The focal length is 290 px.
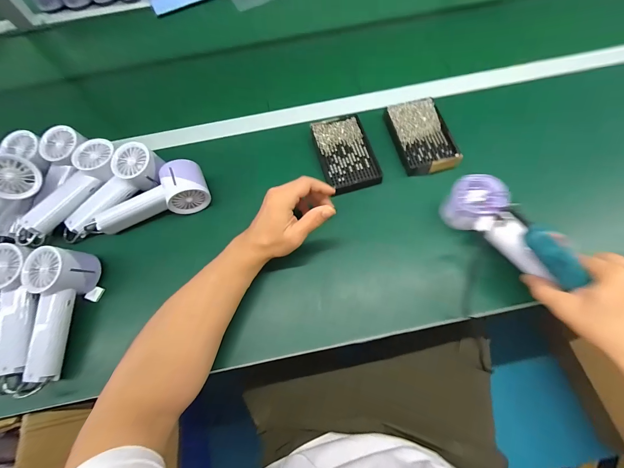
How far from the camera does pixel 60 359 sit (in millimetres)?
407

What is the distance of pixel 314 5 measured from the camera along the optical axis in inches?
35.50

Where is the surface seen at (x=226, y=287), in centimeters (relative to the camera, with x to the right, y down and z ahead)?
(-10.6, 6.7, 36.1)

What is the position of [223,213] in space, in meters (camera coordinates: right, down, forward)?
(-0.155, -0.036, 0.511)

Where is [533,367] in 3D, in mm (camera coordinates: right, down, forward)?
(795, 477, 994)

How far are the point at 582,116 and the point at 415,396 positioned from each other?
0.654m

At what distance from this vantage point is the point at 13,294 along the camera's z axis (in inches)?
15.85

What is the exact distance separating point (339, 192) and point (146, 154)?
310 millimetres

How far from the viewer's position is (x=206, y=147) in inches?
19.72

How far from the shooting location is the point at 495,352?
1.042m

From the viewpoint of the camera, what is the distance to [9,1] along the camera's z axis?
0.658 metres

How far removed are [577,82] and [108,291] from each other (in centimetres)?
95.2

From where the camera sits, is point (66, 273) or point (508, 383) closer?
point (66, 273)

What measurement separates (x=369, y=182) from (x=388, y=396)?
0.393 m

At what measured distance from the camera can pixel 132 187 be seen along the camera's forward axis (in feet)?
1.533

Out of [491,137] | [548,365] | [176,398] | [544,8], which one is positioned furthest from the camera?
[548,365]

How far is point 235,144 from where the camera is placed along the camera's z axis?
19.78 inches

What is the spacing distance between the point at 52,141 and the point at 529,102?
0.913 m

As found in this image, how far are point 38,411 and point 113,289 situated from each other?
0.563ft

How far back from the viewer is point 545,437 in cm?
92.7

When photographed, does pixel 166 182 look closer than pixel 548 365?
Yes

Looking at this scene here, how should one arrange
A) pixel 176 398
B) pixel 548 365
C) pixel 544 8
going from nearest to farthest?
pixel 176 398, pixel 544 8, pixel 548 365

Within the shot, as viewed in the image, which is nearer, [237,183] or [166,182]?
[166,182]
